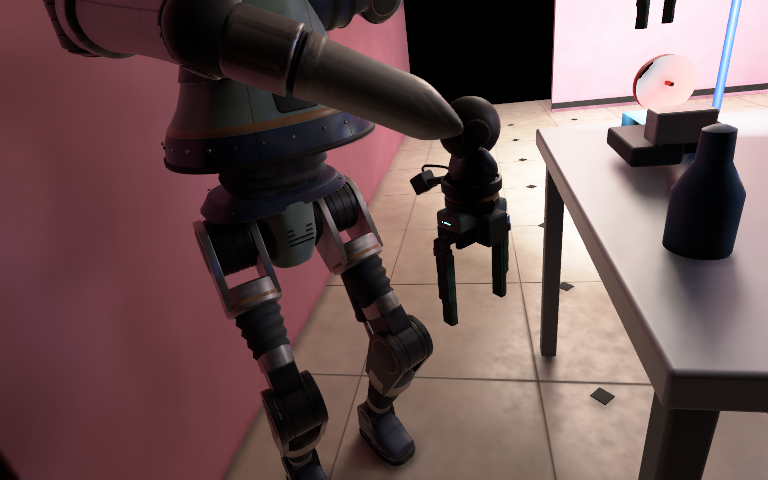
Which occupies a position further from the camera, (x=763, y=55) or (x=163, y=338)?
(x=763, y=55)

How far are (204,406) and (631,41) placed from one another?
5.07 metres

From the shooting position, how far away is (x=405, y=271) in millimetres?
2200

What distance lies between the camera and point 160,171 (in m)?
1.06

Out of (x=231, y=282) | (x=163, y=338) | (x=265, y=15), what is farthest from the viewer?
(x=231, y=282)

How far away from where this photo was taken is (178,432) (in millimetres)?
1095

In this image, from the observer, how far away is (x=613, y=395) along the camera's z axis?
1356 mm

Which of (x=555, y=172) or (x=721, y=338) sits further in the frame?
(x=555, y=172)

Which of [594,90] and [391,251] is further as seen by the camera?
[594,90]

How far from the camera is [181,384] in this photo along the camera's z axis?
43.78 inches

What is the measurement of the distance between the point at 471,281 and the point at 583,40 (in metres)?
3.74

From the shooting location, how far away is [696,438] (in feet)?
1.60

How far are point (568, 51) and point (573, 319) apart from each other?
387.6 centimetres

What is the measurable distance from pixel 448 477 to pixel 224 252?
0.84 meters

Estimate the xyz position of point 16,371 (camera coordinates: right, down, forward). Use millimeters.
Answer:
(-596, 213, 721)

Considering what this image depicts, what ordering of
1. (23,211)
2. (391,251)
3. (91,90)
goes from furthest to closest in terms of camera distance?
(391,251)
(91,90)
(23,211)

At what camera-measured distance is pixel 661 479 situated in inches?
20.69

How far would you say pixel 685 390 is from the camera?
421mm

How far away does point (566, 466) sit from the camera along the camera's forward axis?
3.862 ft

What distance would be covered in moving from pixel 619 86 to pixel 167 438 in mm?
5148

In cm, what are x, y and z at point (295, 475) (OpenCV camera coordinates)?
(-22.9, 61.0, 115.2)

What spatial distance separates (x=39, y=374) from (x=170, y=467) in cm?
44.4

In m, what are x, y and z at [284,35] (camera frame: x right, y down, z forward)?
(-0.093, -0.190, 0.414)
